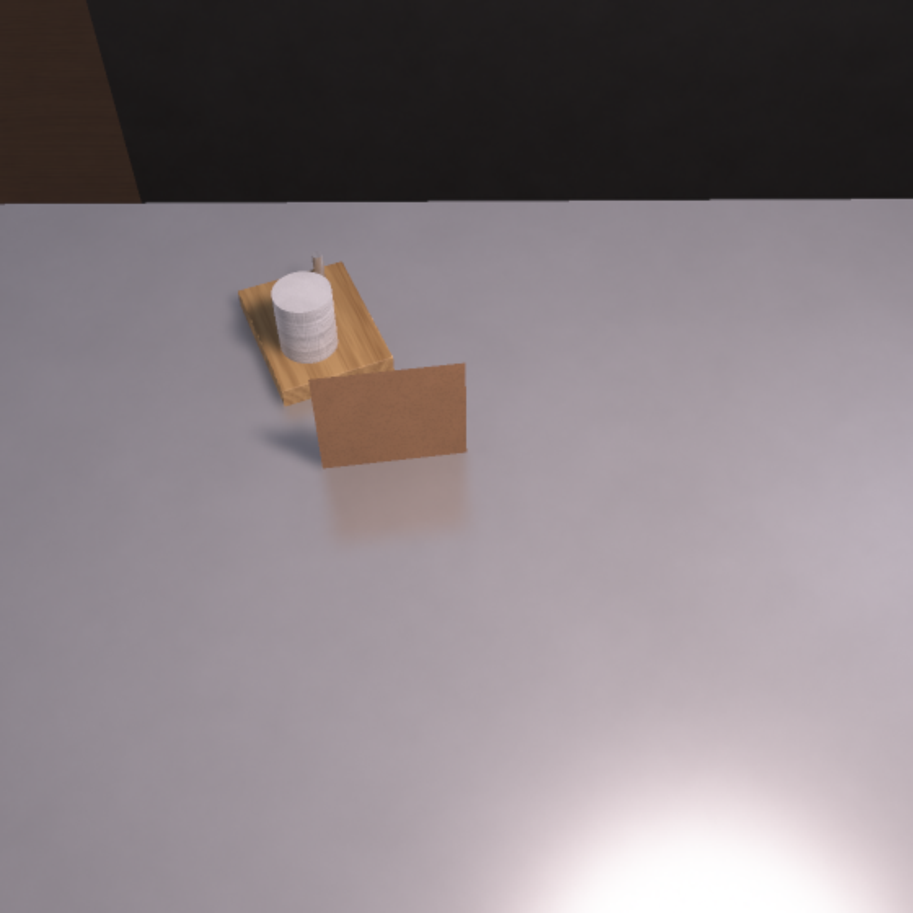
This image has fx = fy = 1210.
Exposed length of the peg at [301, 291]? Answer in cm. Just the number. 4.8
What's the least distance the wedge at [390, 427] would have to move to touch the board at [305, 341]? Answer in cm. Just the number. 3.9
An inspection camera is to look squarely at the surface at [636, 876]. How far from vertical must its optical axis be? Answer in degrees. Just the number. 0
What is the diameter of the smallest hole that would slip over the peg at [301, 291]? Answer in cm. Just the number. 4.0
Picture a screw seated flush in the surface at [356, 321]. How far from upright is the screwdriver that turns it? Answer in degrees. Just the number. 0
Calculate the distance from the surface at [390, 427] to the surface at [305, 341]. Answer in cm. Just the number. 9.4
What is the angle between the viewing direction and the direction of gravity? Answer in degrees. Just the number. 39
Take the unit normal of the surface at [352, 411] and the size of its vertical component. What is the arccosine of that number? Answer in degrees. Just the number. 90
